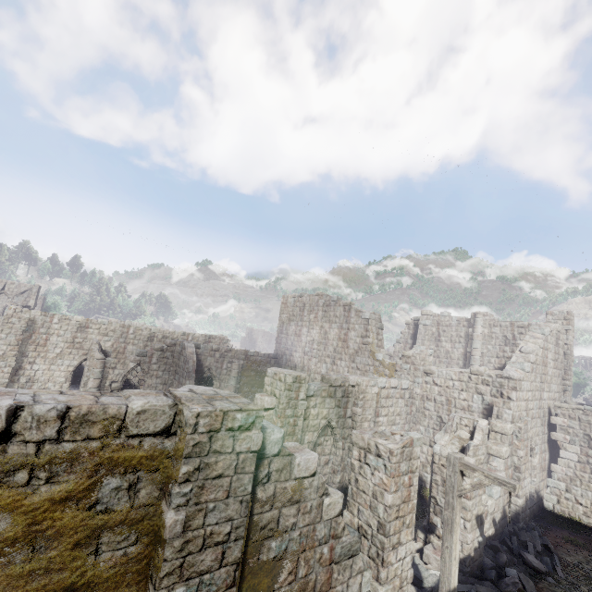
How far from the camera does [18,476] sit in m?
3.42

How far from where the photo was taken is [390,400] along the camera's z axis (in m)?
16.2

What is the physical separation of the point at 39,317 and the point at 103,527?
76.2 ft

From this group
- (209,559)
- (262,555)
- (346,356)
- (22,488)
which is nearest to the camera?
(22,488)

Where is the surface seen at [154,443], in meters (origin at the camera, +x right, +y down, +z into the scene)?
(-2.05, 2.14, 4.29)

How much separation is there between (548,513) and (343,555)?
1608 cm

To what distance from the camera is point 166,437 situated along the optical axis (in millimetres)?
4387

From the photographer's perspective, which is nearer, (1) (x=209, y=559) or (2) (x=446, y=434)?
(1) (x=209, y=559)

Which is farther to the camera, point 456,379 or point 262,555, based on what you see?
point 456,379

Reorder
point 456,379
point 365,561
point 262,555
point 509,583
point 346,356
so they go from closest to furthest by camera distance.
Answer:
1. point 262,555
2. point 365,561
3. point 509,583
4. point 456,379
5. point 346,356

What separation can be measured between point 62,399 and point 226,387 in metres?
22.4

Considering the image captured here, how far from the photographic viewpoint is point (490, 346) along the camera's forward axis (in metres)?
23.5

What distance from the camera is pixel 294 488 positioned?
227 inches

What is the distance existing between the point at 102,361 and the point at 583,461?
28651 mm

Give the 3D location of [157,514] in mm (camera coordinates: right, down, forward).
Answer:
(-1982, 3135, 4242)

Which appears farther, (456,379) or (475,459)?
(456,379)

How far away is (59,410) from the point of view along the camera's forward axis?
3.67 meters

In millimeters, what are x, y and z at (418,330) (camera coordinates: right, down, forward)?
(11303, 3199, 27297)

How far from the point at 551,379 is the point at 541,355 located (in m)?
2.69

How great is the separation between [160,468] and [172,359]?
2009 centimetres

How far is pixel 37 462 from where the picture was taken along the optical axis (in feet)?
11.5

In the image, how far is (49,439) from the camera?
360 cm

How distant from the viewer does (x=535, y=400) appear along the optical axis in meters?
15.9
